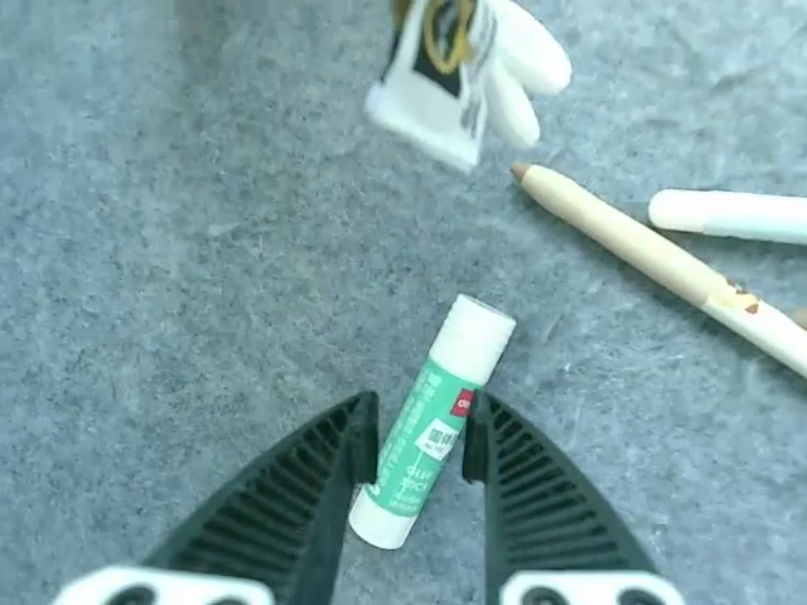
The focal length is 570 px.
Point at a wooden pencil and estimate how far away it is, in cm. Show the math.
Location: (629, 237)
Edges: (655, 280), (677, 246)
Apparent size = √((677 - 655)² + (280 - 246)²) = 40 px
Physical size ≈ 1.1 cm
Distance from the camera = focal length × physical size / apparent size = 570 × 1.1 / 40 = 15.7 cm
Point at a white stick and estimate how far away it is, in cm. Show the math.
Location: (730, 214)
Edges: (726, 236), (730, 191)
Apparent size = √((730 - 726)² + (236 - 191)²) = 45 px
Physical size ≈ 1.2 cm
Distance from the camera = focal length × physical size / apparent size = 570 × 1.2 / 45 = 15.2 cm
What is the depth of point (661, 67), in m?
0.167
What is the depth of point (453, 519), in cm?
18.4
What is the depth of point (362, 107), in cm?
19.5
